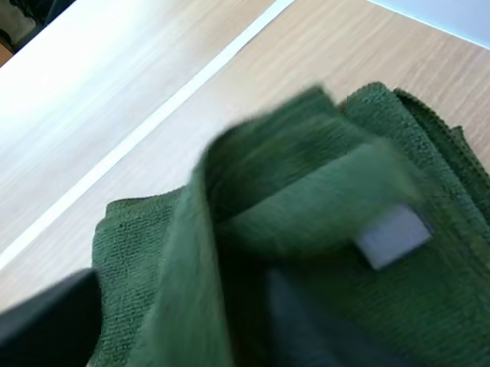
By my estimate, the small white tag is 131 mm from the camera.
The longest visible dimension of the small white tag is 23 mm.
